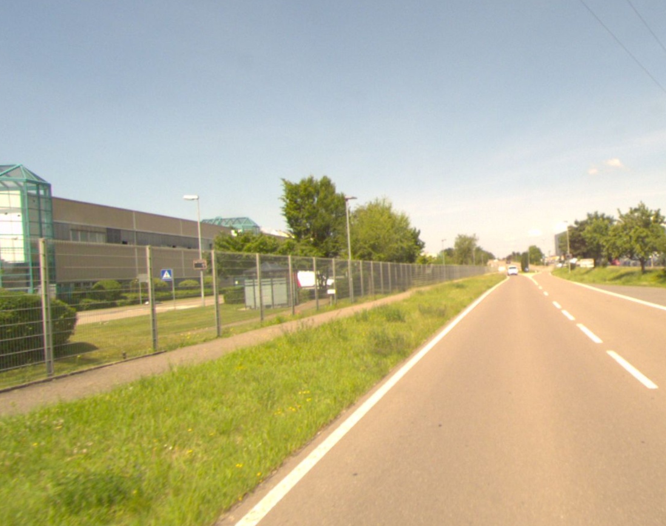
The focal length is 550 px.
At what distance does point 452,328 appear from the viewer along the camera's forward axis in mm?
14742

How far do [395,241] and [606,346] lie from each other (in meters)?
33.2

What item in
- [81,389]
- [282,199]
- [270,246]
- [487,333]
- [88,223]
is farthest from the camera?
[88,223]

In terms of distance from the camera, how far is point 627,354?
8.94m

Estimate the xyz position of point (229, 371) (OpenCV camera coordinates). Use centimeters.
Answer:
(-142, 168, 940)

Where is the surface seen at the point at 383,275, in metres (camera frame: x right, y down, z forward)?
(3.19, 0.72, 33.66)

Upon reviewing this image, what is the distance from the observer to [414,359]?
10.2m

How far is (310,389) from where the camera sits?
7880 mm

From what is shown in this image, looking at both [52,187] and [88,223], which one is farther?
[88,223]

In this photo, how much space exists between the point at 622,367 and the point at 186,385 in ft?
20.5

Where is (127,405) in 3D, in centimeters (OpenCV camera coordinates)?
(-210, 159, 714)

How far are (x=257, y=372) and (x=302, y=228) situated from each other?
40099 mm

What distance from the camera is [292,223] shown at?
5012 centimetres

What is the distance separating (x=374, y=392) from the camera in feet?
25.2

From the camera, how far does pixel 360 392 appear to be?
7.38 m

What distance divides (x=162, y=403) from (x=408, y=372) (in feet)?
11.1

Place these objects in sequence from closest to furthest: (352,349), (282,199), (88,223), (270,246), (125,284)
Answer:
(352,349), (125,284), (270,246), (282,199), (88,223)

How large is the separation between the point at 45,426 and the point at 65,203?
57.9 meters

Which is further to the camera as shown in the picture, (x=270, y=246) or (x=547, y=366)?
(x=270, y=246)

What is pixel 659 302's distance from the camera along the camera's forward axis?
1896 centimetres

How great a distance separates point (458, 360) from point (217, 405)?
4.29 meters

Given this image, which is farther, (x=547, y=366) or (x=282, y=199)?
(x=282, y=199)

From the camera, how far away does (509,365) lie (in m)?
8.81
